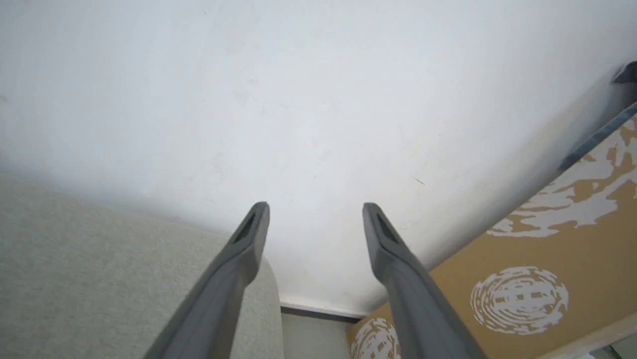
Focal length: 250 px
### quick q: the point at (x=160, y=278) farther from cam than the point at (x=223, y=188)? Answer yes or no.
No

### Looking at this photo, what's the depth of the point at (x=519, y=320)? Reply in plain English.
The point at (x=519, y=320) is at a depth of 16.3 inches.

### Tell me the distance from the viewpoint to the point at (x=272, y=319). Reply in plain English.
The distance between the lens and the point at (x=272, y=319) is 14.3 inches.

### Say whether the point at (x=279, y=217) sits closer to the lens than the point at (x=497, y=88) does. Answer yes or no.
No

### How much is the distance from the point at (x=519, y=320) to the point at (x=497, y=88)? Reply in plain English.
Going straight from the point at (x=519, y=320) to the point at (x=497, y=88) covers 15.8 inches.

### How far does the camera sit from the point at (x=576, y=124)? Reply in plain English.
The range from the camera to the point at (x=576, y=124) is 18.0 inches.

### What is the distance between the point at (x=272, y=319) and the point at (x=576, y=124), measured point to point? Reply in plain English.
The distance of the point at (x=272, y=319) from the point at (x=576, y=124) is about 26.2 inches.

